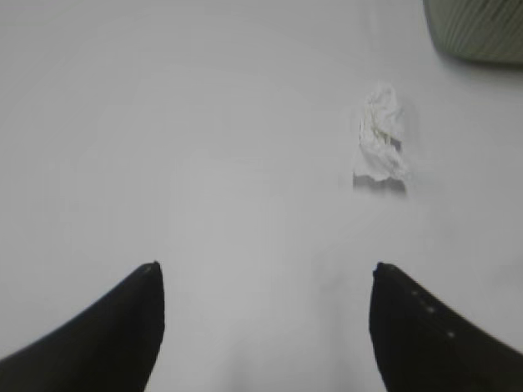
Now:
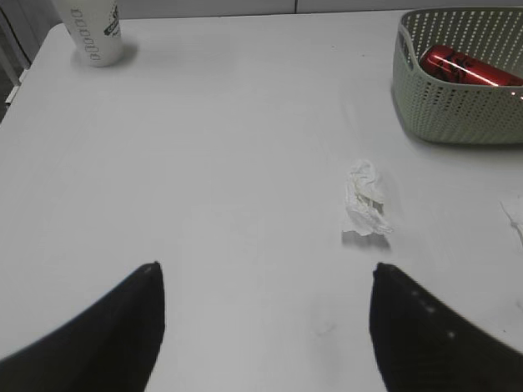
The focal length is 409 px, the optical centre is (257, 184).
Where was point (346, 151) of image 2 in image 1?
[364, 71]
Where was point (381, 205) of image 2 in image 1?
[400, 143]
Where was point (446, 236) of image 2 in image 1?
[470, 179]
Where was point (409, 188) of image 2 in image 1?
[434, 120]
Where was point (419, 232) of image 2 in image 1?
[440, 174]
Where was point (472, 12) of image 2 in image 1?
out of view
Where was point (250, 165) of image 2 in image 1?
[251, 89]
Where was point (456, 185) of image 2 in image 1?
[488, 116]
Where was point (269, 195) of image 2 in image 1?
[272, 128]
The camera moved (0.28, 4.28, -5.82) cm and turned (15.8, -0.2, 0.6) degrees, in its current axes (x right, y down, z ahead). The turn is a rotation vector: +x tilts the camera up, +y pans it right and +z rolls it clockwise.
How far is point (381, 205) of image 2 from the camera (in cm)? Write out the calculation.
Same point in image 1: (400, 143)
Lens distortion: small
Corrected for the turn = (400, 143) rotated by (-15.8, 0.2, -0.6) degrees = (403, 255)
Shift in y = 255 − 205 = 50 px
Pixels from centre = 255 − 184 = 71 px
Depth = (focal length × move down − pixels from centre × move ahead) / shift = (409 × 4.28 − 71 × (-5.82)) / 50 = (1750.52 − (-413.22)) / 50 = 2163.74 / 50 = 43.3 cm
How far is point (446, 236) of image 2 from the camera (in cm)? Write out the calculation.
Same point in image 1: (470, 179)
Lens distortion: small
Corrected for the turn = (470, 179) rotated by (-15.8, 0.2, -0.6) degrees = (480, 292)
Shift in y = 292 − 236 = 56 px
Pixels from centre = 292 − 184 = 108 px
Depth = (focal length × move down − pixels from centre × move ahead) / shift = (409 × 4.28 − 108 × (-5.82)) / 56 = (1750.52 − (-628.56)) / 56 = 2379.08 / 56 = 42.5 cm
